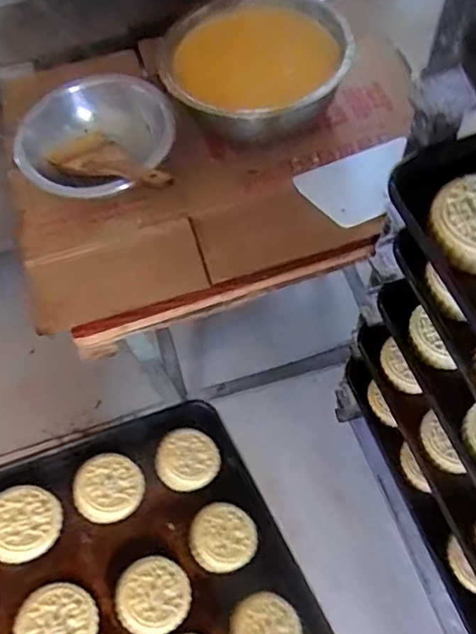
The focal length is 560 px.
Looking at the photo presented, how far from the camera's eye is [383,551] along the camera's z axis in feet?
3.270

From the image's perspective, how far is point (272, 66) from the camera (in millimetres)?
693

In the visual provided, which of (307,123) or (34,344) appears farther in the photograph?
(34,344)

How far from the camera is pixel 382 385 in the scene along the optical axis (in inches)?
25.13

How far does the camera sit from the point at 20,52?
2.664 ft

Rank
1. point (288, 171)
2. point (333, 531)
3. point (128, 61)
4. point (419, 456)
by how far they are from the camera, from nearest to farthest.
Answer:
point (419, 456)
point (288, 171)
point (128, 61)
point (333, 531)

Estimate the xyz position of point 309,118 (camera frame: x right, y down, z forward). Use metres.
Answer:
(0.089, -0.246, 0.686)

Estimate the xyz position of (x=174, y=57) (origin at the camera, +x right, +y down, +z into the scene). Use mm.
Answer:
(-80, -330, 704)

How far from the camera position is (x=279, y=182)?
0.675m

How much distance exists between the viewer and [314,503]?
106.2 cm

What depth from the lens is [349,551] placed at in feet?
3.349

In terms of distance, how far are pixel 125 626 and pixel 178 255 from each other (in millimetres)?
388

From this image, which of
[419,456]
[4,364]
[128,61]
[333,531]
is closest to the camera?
[419,456]

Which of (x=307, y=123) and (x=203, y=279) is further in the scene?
(x=307, y=123)

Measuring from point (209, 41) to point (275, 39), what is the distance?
0.085 meters

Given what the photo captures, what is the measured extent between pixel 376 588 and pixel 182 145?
31.66 inches

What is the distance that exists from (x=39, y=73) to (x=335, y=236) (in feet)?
1.656

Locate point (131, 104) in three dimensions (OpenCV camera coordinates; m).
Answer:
(-0.132, -0.263, 0.684)

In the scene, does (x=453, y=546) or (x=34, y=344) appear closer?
(x=453, y=546)

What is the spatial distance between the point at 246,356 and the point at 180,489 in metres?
0.585

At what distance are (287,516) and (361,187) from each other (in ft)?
2.227

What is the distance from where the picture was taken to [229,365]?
1.230m

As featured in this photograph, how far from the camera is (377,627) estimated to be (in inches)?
37.30
